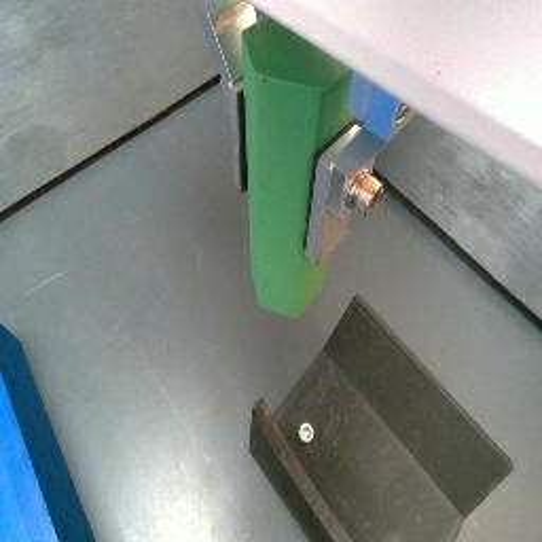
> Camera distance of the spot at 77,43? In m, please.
~0.296 m.
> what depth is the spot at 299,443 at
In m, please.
~0.218 m.
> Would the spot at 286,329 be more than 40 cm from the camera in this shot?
No.
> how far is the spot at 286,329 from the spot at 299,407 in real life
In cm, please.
~4.9 cm.
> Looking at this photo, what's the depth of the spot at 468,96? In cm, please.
~6.0 cm.
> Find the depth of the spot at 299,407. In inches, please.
~9.0 in.
